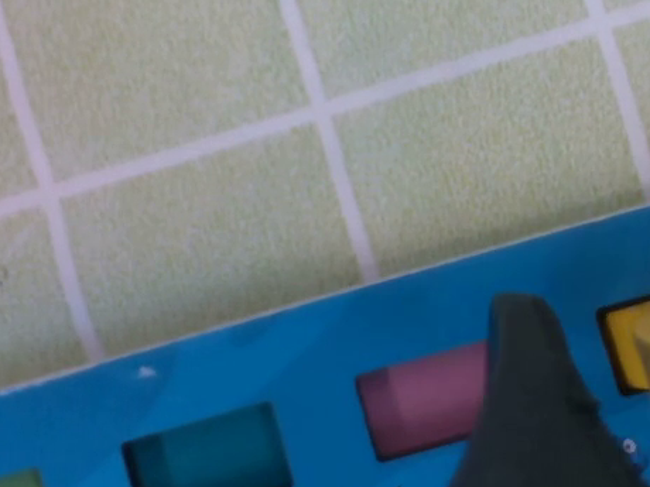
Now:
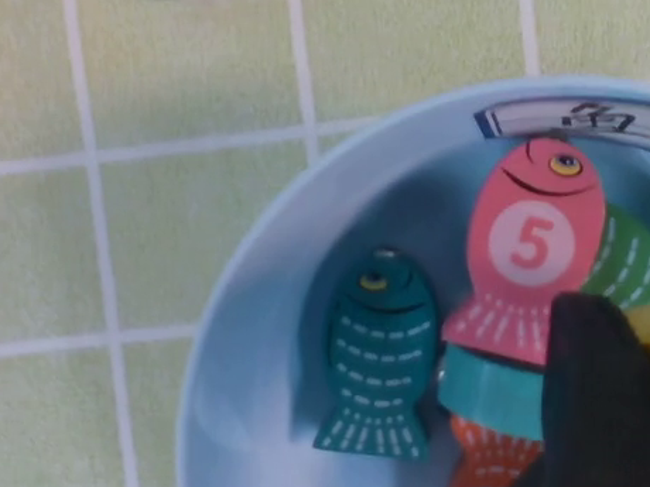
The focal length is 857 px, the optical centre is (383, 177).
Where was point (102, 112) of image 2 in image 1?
out of view
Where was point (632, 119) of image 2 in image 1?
out of view
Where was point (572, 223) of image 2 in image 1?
out of view
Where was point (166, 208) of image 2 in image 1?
out of view
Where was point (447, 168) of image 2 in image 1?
out of view
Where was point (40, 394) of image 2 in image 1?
out of view
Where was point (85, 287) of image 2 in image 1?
out of view
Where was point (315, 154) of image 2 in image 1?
out of view
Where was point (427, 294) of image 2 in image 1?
out of view
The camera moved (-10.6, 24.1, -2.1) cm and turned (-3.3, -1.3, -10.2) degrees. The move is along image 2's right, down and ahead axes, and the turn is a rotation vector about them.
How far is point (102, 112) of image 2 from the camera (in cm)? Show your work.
Match in image 1: out of view, so can't triangulate
Estimated depth ≈ 18.6 cm
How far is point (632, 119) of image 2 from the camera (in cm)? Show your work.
Match in image 1: out of view, so can't triangulate
Estimated depth ≈ 14.0 cm
